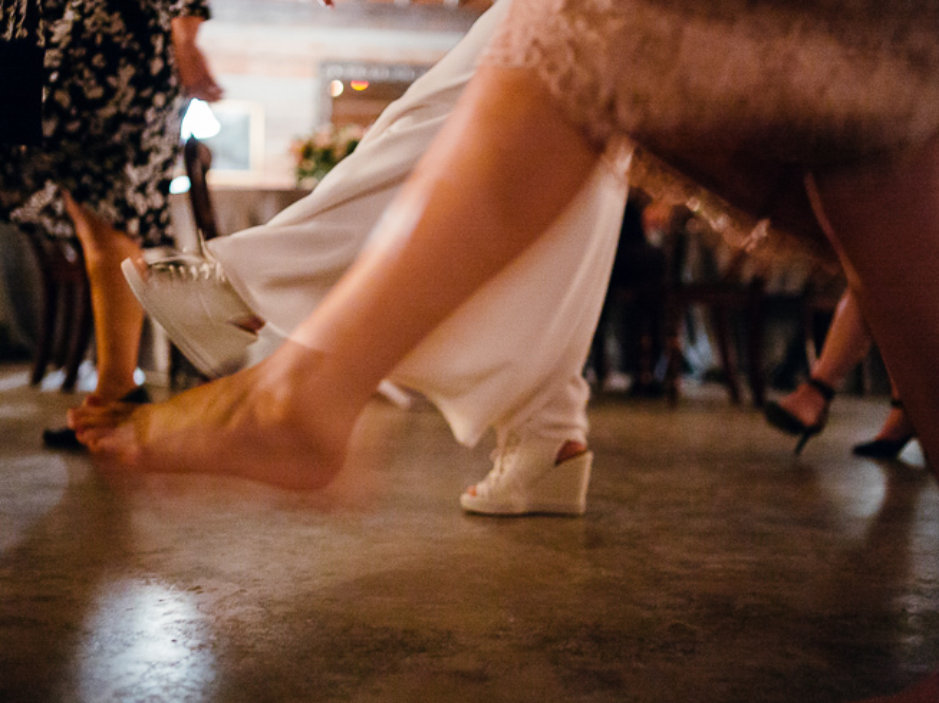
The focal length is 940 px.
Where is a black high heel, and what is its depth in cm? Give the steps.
Pixel: (794, 422)
Edges: (777, 428), (834, 393)
Size in the image = √((834 − 777)² + (428 − 393)²) = 67 px
Physical size ≈ 17.0 cm
Distance from the camera = focal length × physical size ÷ size in the image = 940 × 17.0 ÷ 67 = 238.5 cm
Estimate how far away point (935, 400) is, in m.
1.04
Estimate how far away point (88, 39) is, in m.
2.01
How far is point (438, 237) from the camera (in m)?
0.99
